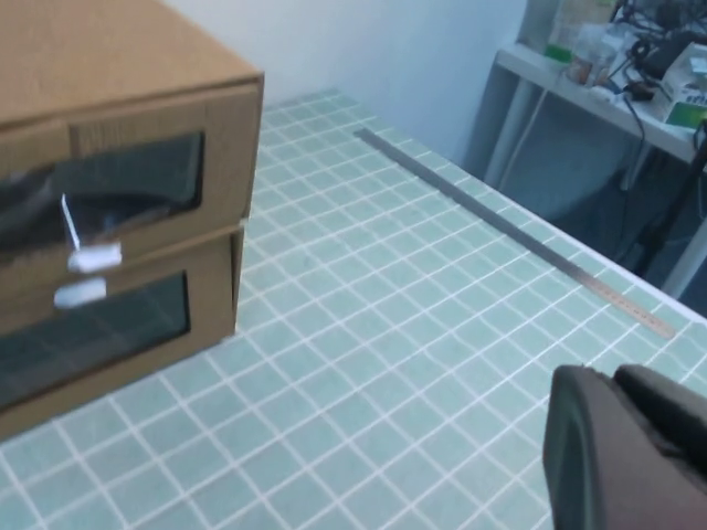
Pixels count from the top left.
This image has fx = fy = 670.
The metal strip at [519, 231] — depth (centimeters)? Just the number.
86.7
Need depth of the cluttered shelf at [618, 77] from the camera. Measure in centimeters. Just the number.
128.0
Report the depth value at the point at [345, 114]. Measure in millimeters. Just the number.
1030
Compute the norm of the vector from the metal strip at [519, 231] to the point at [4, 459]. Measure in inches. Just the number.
24.5
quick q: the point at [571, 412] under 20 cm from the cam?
yes
